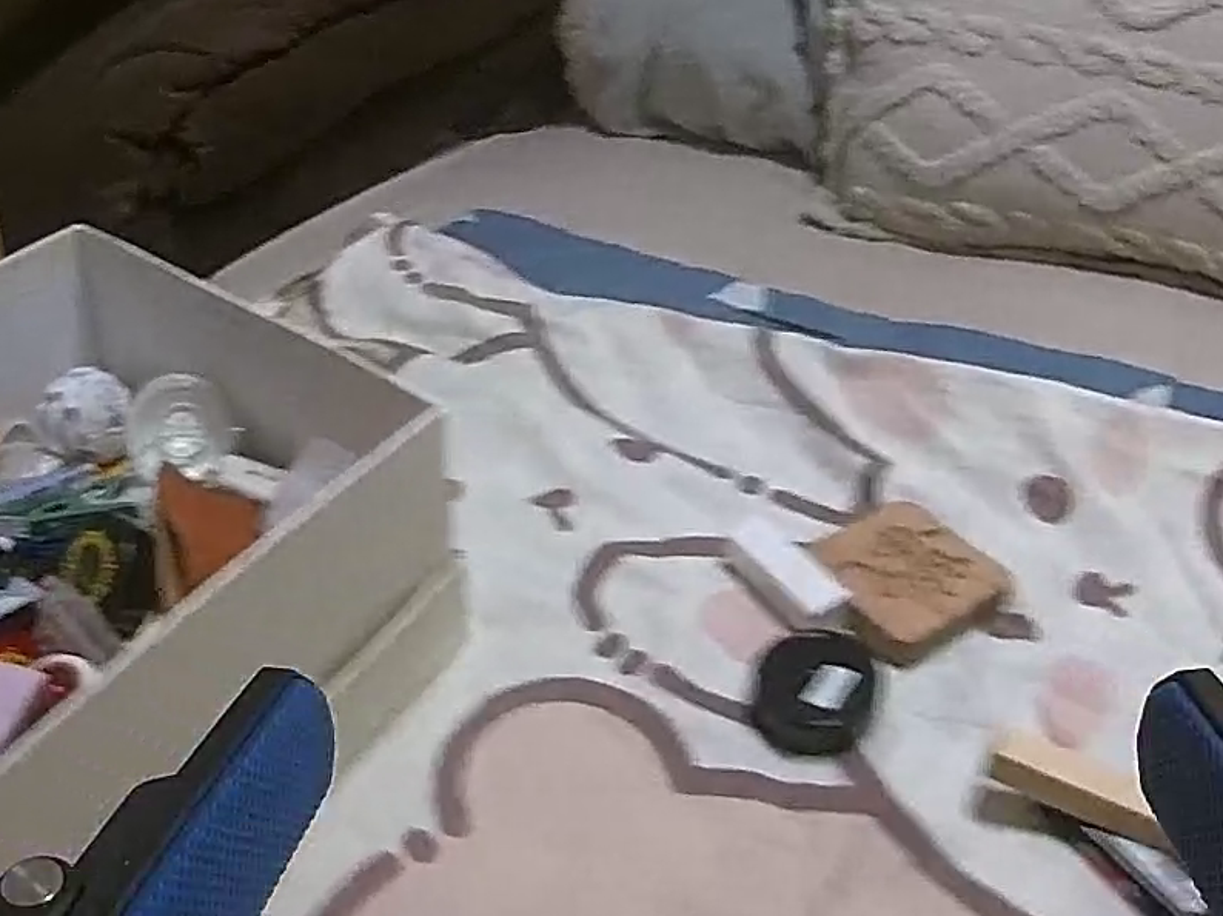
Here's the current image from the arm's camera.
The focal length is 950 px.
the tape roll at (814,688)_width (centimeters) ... 4.5
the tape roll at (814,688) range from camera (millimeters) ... 334
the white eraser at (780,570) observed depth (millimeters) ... 388
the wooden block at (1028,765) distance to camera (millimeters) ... 281
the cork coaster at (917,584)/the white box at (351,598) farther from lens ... cork coaster
